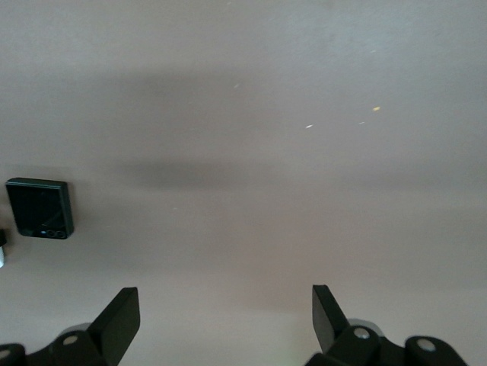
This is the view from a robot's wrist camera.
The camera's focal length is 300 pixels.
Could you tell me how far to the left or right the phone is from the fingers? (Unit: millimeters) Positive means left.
263
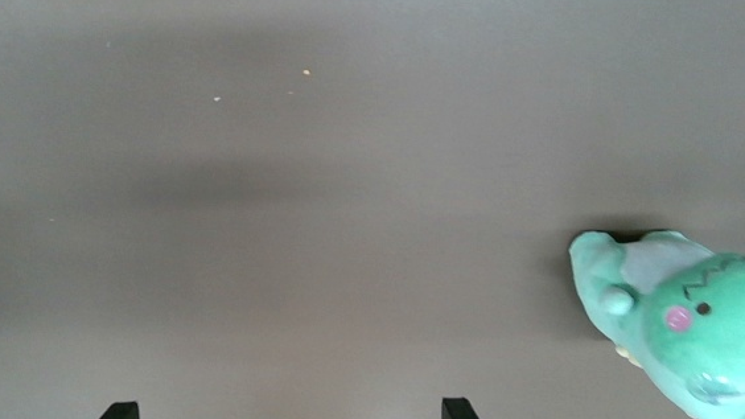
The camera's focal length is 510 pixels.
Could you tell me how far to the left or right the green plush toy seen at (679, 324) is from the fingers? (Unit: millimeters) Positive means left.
-252
